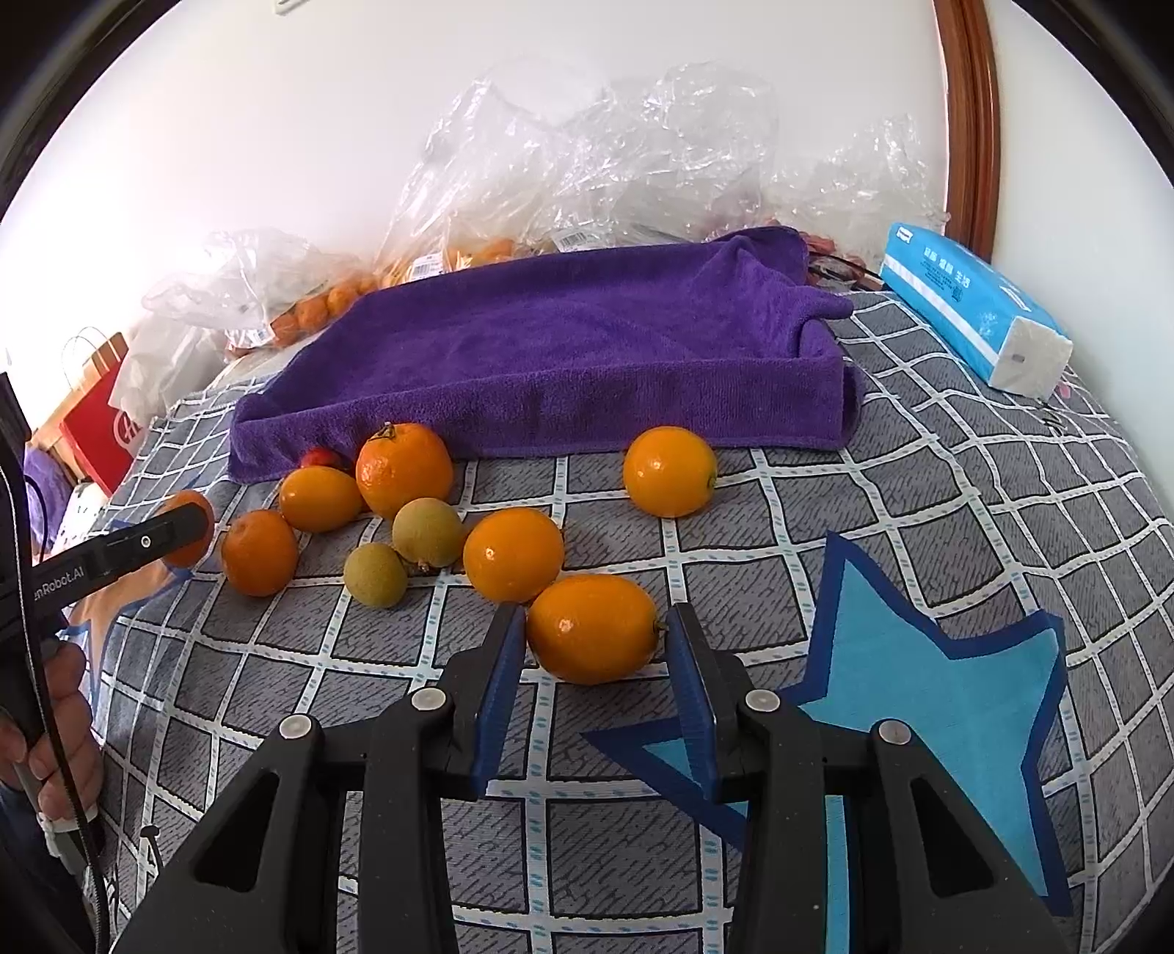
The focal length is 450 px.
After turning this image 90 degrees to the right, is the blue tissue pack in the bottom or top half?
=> bottom
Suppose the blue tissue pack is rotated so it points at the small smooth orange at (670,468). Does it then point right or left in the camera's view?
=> left
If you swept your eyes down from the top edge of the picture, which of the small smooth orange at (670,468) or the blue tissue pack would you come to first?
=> the blue tissue pack
